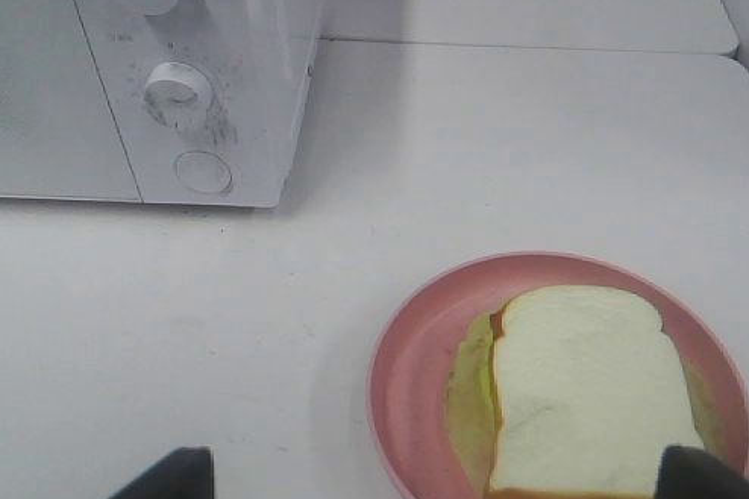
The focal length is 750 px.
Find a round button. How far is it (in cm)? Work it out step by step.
Pixel: (202, 173)
Edge pixels: (176, 172), (231, 172)
Size in pixels = 231 − 176 = 55 px
True size ≈ 3.6 cm
Distance from the camera = focal length × true size / size in pixels = 750 × 3.6 / 55 = 49.1 cm
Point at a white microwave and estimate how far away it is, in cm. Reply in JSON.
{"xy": [108, 84], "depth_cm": 44.9}
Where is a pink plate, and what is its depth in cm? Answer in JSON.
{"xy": [422, 337], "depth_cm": 46.1}
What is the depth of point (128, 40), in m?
0.426
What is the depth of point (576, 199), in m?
0.566
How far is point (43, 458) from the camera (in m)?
0.412
